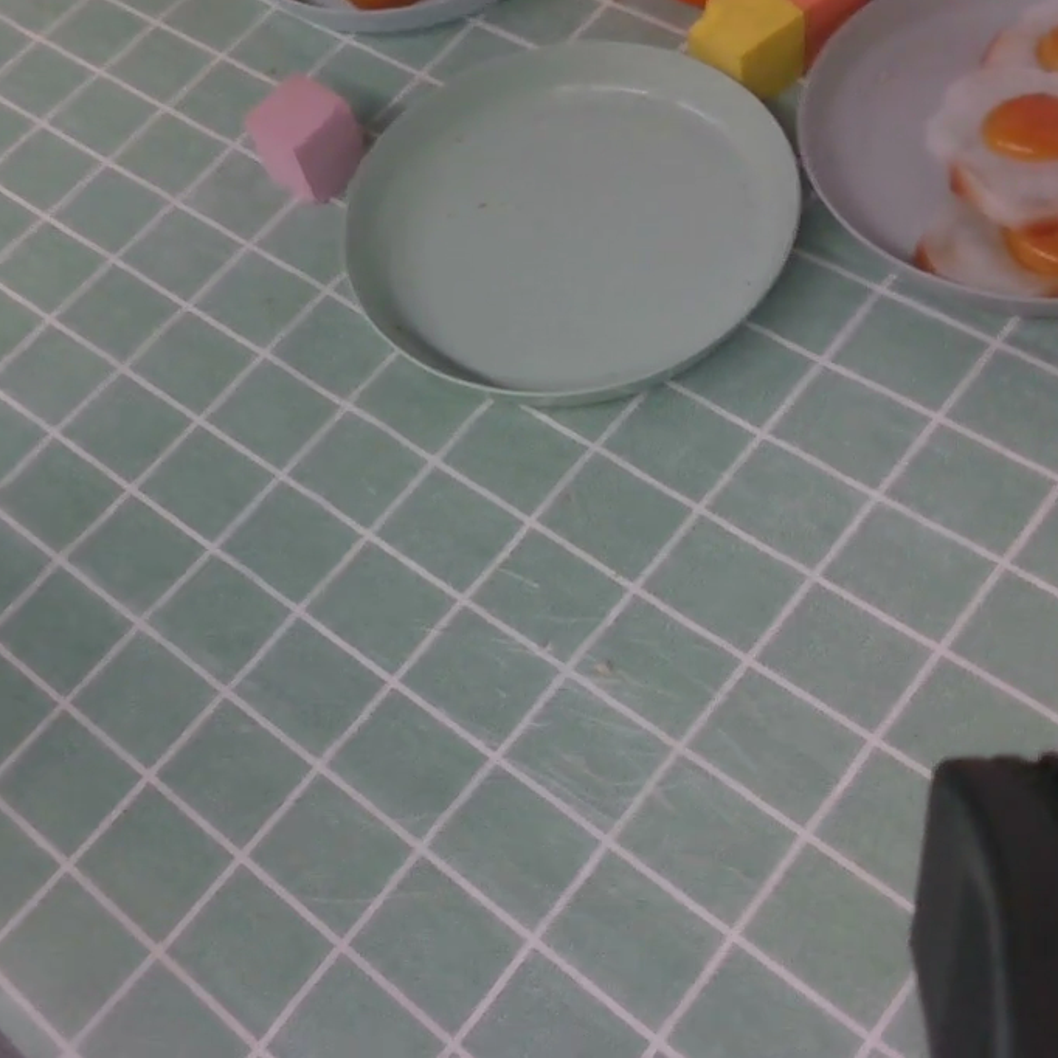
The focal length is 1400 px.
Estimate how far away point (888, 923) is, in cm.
42.8
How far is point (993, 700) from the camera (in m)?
0.456
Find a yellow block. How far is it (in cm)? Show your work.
Position in the image: (748, 36)
Endpoints: (705, 5), (802, 64)
Apparent size = √((802 − 705)² + (64 − 5)²) = 114 px
True size ≈ 4.7 cm
Depth = focal length × true size ÷ apparent size = 1400 × 4.7 ÷ 114 = 57.7 cm
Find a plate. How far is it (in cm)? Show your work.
Position in the image: (576, 191)
Endpoints: (346, 223), (796, 223)
Apparent size = 796 − 346 = 450 px
True size ≈ 18.4 cm
Depth = focal length × true size ÷ apparent size = 1400 × 18.4 ÷ 450 = 57.2 cm
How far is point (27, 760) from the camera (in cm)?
51.3
